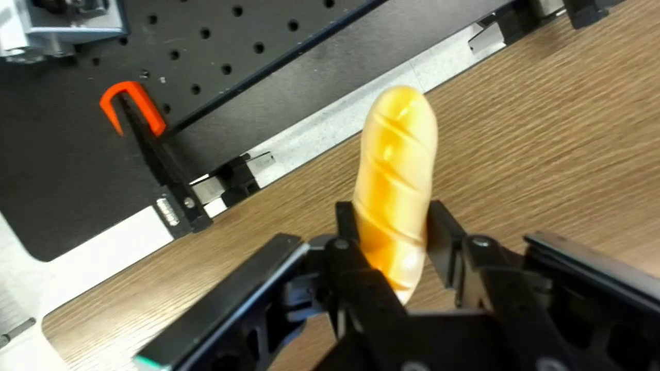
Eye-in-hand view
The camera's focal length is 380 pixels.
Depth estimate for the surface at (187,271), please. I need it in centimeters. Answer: Around 29.4 cm.
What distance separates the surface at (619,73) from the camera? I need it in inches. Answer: The surface at (619,73) sits about 8.9 in away.
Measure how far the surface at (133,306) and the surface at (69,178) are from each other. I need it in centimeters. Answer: About 11.3 cm.
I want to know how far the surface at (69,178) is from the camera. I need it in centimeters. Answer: 28.6 cm.
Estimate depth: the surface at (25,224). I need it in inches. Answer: The surface at (25,224) sits about 11.9 in away.
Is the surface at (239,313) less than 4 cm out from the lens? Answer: No.
